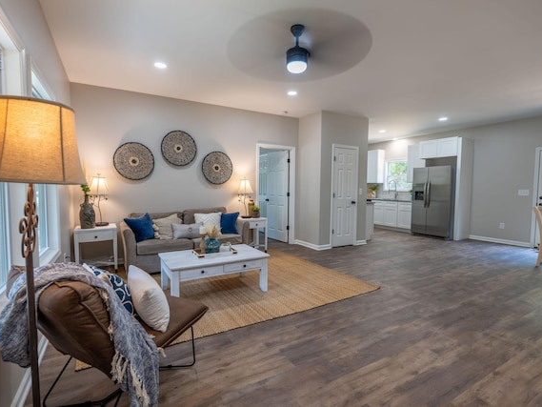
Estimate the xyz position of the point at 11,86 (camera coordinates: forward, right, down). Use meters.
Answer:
(1.59, -1.57, -0.71)

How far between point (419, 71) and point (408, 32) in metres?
1.00

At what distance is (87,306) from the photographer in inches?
42.8

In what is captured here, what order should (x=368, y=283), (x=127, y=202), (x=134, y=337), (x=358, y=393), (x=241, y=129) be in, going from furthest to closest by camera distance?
(x=241, y=129)
(x=127, y=202)
(x=368, y=283)
(x=358, y=393)
(x=134, y=337)

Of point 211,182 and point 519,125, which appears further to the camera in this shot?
point 519,125

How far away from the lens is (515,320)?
8.67 ft

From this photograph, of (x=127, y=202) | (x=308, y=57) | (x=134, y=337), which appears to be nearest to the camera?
(x=134, y=337)

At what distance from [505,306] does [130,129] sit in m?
5.32

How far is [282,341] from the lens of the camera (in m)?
2.21

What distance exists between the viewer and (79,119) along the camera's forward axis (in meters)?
3.81

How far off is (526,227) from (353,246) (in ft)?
11.5

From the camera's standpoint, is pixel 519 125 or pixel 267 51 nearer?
pixel 267 51

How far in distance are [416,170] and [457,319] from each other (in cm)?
509

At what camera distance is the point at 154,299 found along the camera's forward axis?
1.59 m

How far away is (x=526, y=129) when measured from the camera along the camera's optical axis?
5.69m

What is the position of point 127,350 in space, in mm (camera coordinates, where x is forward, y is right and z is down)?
(1209, -656, 667)

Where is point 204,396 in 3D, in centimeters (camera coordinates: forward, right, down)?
(161, -40, 115)

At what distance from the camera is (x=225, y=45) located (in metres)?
2.77

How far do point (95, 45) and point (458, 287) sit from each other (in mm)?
5000

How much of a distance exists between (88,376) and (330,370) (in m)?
1.63

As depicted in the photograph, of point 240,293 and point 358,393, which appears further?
point 240,293

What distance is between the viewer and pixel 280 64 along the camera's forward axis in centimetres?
320

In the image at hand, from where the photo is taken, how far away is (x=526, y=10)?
2.28 meters
